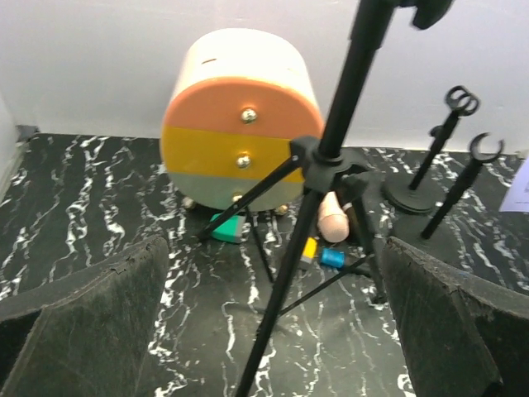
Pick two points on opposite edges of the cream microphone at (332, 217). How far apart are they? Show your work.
True span ≈ 4.8 cm
Endpoints: (318, 226), (343, 212)
Span in pixels = √((343 − 318)² + (226 − 212)²) = 29 px
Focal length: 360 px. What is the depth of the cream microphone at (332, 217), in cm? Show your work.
Depth = focal length × true span / span in pixels = 360 × 4.8 / 29 = 59.6 cm
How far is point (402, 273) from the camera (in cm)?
12.8
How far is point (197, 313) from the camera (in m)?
0.485
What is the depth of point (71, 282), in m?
0.095
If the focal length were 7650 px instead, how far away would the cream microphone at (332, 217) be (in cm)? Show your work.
Depth = focal length × true span / span in pixels = 7650 × 4.8 / 29 = 1266.2 cm
